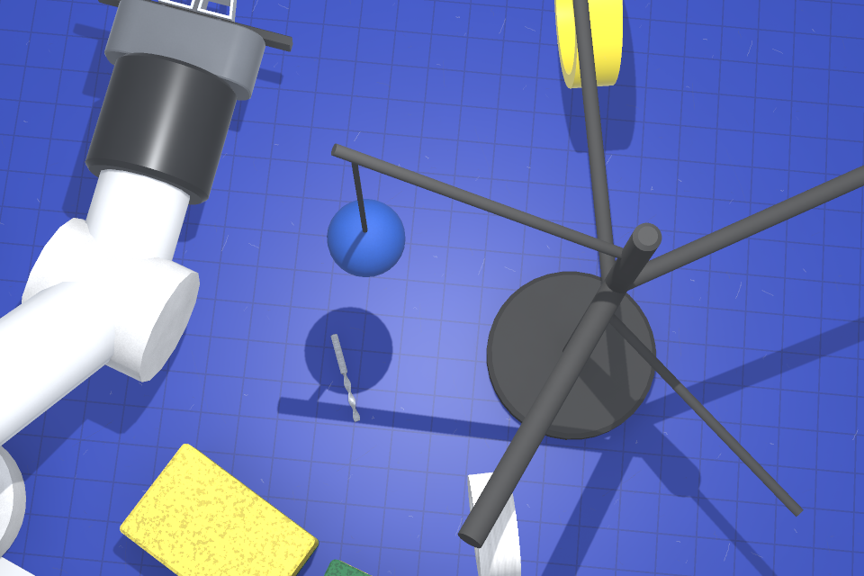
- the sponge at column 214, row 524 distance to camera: 817 mm.
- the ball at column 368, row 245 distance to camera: 676 mm.
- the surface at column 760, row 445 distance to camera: 868 mm.
